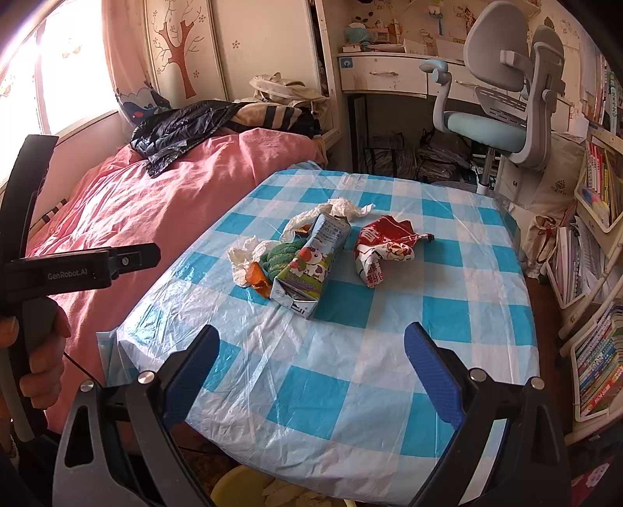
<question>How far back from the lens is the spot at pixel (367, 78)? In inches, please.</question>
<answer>33.6</answer>
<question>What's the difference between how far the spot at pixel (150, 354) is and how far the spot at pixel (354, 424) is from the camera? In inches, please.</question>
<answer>2.1</answer>
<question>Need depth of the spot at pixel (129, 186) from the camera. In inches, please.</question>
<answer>20.2</answer>
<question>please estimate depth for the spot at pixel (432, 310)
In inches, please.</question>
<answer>8.9</answer>
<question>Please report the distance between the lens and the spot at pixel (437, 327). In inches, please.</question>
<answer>8.2</answer>
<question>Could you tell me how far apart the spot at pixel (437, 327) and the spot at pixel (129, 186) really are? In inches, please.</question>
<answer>30.0</answer>
